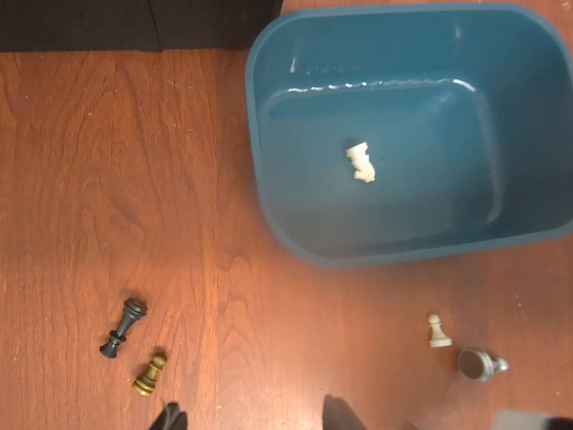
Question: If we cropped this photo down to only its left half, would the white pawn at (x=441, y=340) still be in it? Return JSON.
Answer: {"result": "no"}

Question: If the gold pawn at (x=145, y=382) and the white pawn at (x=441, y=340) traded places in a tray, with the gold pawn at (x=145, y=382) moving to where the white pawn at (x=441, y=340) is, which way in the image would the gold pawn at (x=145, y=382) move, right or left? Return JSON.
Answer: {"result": "right"}

